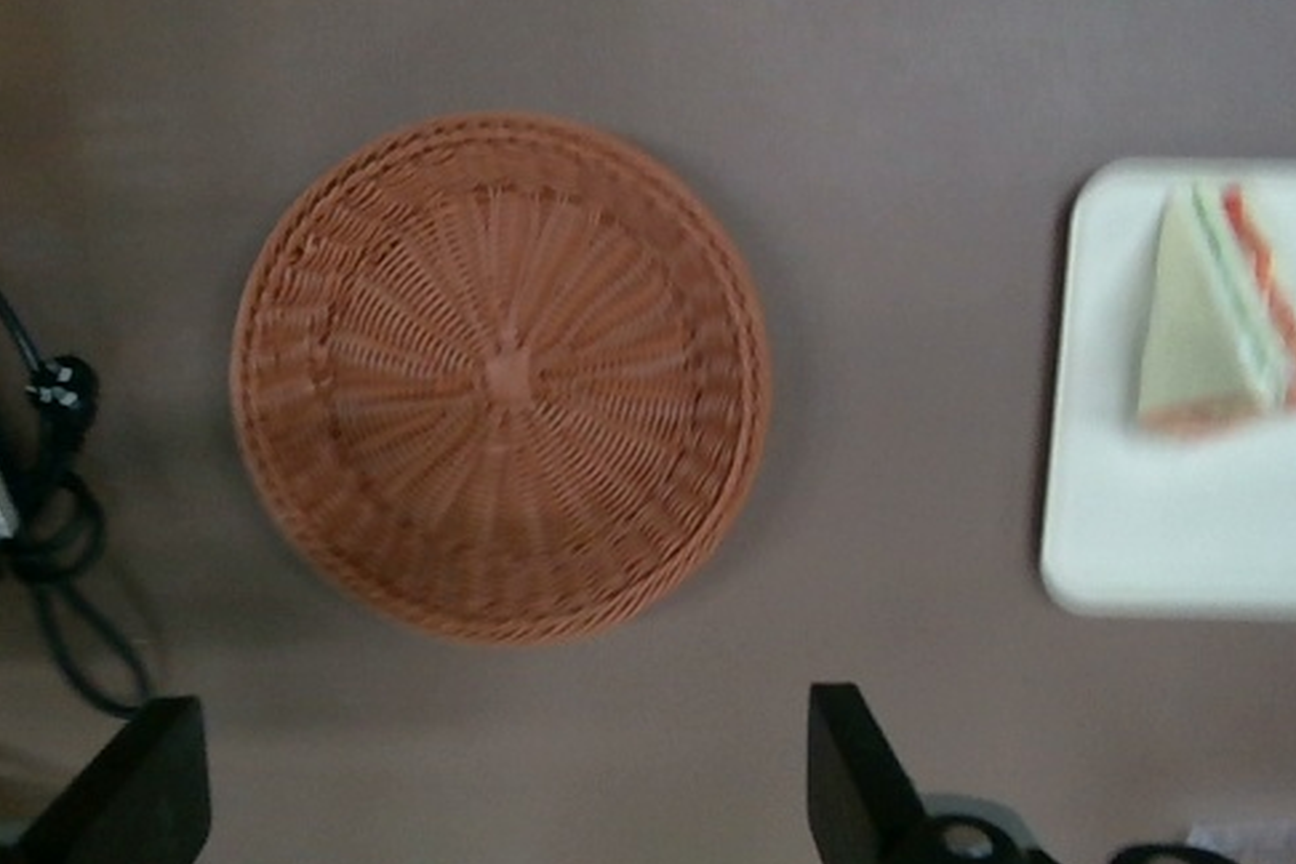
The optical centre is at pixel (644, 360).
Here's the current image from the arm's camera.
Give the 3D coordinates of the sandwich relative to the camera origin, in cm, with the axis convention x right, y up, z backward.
(33.7, 0.4, -59.4)

